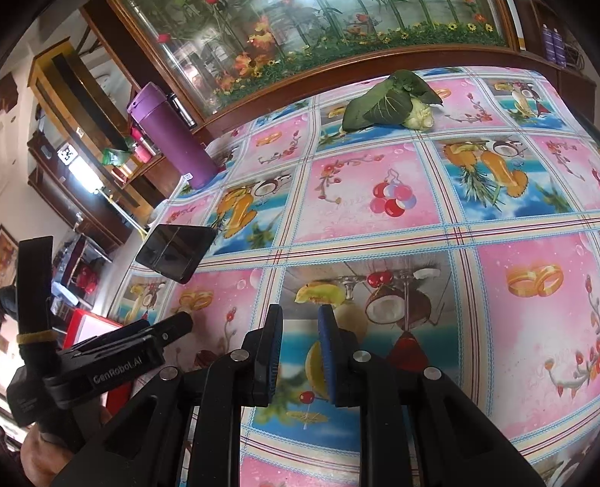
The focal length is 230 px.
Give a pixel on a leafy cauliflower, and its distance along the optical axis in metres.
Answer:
(394,100), 0.220 metres

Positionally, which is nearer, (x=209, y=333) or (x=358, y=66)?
(x=209, y=333)

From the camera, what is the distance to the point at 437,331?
11.0 cm

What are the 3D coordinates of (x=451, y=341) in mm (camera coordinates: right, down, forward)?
(86, 54, 103)

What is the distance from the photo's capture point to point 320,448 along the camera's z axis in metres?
0.09

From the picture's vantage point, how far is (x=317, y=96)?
0.37 m

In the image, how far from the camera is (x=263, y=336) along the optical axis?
9.1cm

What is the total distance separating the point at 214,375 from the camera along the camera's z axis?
64mm

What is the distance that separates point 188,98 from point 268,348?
1458 mm

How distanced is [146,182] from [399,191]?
86.26 inches

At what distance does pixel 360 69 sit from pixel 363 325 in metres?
1.08

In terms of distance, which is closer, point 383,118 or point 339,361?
point 339,361

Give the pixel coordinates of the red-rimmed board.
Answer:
[90, 328]

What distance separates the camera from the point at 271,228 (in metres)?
0.23

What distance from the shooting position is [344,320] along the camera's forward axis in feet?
0.46

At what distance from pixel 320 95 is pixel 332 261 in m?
0.34

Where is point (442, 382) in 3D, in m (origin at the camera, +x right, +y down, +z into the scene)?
(0.048, 0.046, 0.057)

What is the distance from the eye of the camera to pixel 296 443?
10.0 cm

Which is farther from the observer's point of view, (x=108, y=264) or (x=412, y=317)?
(x=108, y=264)
